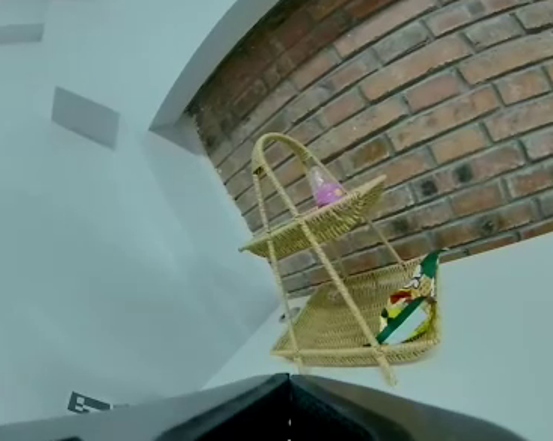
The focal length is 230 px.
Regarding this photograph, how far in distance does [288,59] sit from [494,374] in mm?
690

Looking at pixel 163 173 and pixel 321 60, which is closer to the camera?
pixel 321 60

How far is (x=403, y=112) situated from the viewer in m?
0.420

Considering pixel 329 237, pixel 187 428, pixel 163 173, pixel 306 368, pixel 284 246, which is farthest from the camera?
pixel 163 173

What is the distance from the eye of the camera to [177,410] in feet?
0.198

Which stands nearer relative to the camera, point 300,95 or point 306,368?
point 306,368

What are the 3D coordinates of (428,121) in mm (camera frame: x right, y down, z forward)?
(298, -211, 397)

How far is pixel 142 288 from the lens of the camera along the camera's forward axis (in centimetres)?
54.9

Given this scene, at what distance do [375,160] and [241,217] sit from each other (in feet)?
1.443

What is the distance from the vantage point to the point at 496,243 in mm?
364

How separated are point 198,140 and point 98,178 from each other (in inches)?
12.93

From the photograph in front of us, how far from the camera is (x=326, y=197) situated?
270 mm

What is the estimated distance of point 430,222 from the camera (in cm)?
44.1

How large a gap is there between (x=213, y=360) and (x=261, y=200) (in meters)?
0.444

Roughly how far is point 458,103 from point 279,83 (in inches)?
15.93

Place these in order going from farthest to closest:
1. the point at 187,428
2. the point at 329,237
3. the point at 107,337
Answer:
the point at 107,337 → the point at 329,237 → the point at 187,428

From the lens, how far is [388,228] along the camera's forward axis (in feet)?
1.635

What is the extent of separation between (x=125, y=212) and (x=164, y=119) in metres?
0.298

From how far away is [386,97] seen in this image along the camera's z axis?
43.1 centimetres

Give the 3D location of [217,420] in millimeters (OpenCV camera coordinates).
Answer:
(-20, 63, 56)

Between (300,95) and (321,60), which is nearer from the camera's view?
(321,60)

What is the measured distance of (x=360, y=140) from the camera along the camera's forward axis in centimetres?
48.5

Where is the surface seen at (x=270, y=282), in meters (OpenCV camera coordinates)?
(-0.021, 0.199, 0.716)
